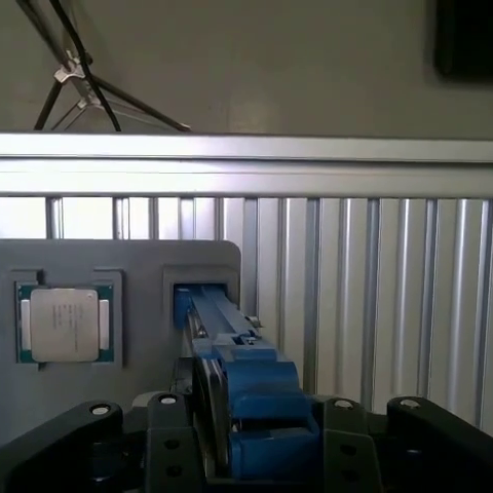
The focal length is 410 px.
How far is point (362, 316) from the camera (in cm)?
26.6
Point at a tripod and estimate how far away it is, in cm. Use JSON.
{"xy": [72, 71], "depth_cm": 68.6}
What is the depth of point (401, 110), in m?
1.105
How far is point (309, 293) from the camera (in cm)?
26.2
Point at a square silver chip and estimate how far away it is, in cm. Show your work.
Location: (63, 312)
Edges: (64, 289), (64, 361)
Size in the image = 361 - 289 = 72 px
Physical size ≈ 4.2 cm
Distance from the camera = focal length × physical size / size in the image = 410 × 4.2 / 72 = 23.9 cm
